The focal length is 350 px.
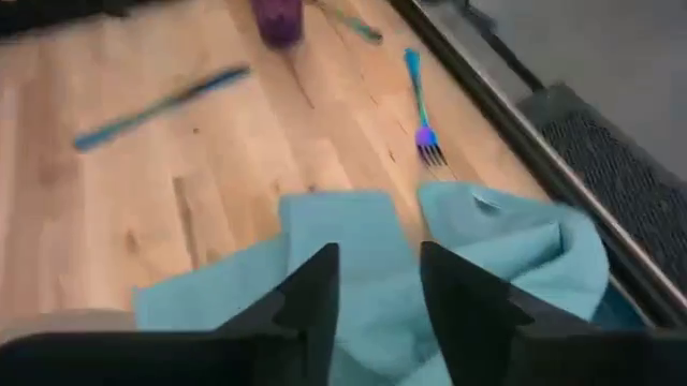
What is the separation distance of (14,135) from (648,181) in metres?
0.970

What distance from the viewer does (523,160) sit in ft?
1.265

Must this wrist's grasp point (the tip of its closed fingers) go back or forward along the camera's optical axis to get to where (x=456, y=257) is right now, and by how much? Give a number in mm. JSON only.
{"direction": "back", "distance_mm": 18}

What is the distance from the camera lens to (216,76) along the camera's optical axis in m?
0.453

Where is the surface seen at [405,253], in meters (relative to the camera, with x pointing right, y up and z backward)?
(0.058, -0.057, -0.335)

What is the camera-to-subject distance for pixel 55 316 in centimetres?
30.9

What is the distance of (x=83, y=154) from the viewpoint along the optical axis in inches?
15.49

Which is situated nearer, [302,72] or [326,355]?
[326,355]

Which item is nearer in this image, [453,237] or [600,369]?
[600,369]

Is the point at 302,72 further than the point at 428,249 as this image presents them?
Yes

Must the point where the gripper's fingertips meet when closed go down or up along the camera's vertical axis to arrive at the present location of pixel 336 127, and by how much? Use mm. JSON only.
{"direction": "up", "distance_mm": 98}

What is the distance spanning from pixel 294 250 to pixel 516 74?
1660 mm

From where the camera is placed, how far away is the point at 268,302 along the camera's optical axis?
6.6cm

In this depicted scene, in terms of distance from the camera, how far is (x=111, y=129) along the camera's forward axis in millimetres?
411

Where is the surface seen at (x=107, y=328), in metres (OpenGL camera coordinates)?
(-0.210, -0.118, -0.304)

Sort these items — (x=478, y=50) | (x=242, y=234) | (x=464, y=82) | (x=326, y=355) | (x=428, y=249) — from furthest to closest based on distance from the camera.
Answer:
(x=478, y=50), (x=464, y=82), (x=242, y=234), (x=428, y=249), (x=326, y=355)

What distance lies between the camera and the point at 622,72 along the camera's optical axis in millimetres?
1601

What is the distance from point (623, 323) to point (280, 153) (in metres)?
0.357

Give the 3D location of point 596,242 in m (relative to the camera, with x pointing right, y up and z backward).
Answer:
(0.205, -0.039, -0.281)

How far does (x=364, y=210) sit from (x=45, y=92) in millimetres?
438

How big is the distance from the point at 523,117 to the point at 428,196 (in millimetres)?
153

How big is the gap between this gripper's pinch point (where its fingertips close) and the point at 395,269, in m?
0.225

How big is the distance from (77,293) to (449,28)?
1.885 m

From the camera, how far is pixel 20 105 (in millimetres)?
429

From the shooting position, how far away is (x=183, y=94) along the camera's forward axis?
1.435 ft

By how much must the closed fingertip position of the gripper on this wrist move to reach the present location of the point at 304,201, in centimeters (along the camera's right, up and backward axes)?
(-4.9, 1.3, -21.6)

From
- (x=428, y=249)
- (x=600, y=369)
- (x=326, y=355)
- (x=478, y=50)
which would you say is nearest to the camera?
(x=600, y=369)
